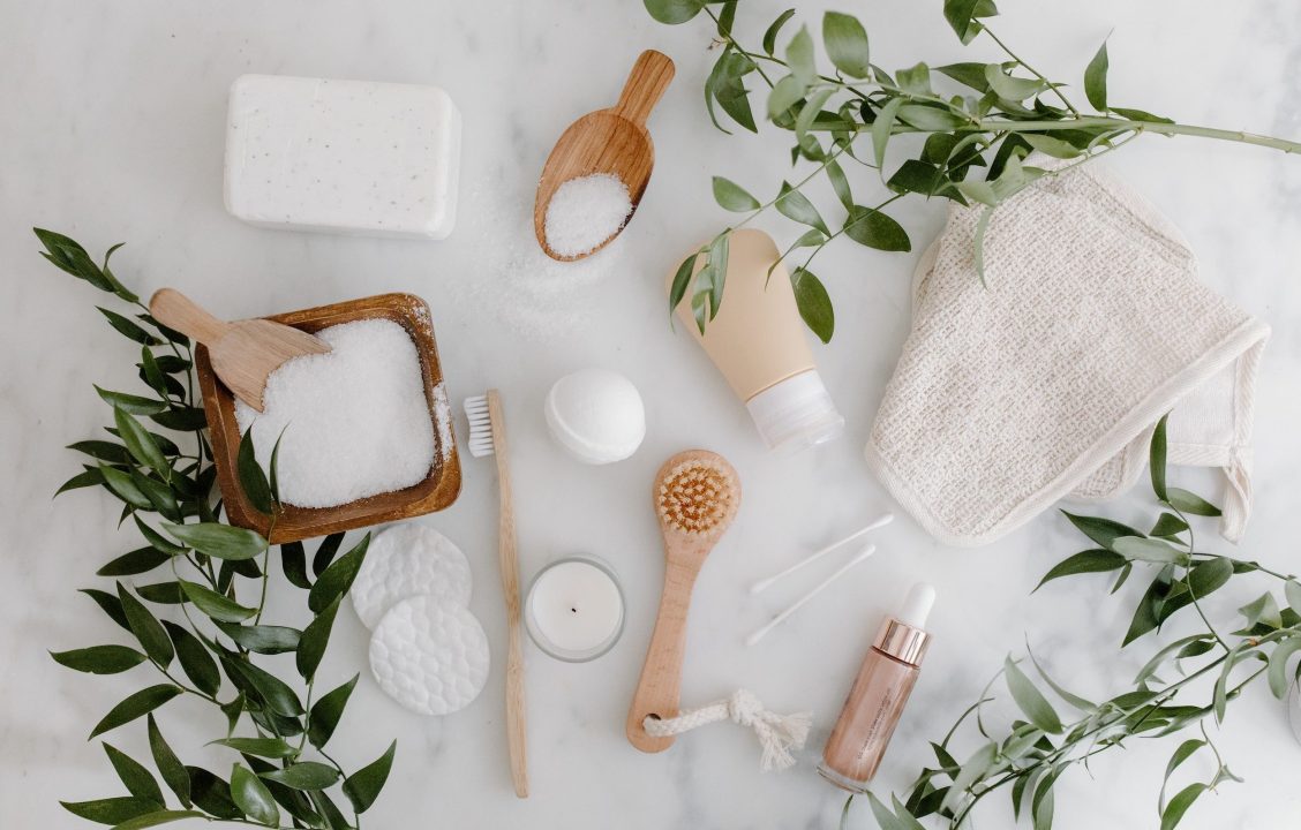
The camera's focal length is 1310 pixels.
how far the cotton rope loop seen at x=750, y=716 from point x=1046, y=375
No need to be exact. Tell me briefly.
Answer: I'd say 21 centimeters.
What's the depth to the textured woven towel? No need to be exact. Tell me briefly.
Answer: Its depth is about 61 centimeters.
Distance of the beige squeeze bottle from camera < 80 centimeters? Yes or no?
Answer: Yes.
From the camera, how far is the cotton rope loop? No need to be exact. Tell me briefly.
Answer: About 62 centimeters.
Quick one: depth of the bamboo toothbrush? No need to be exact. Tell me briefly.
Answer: 62 centimeters from the camera.
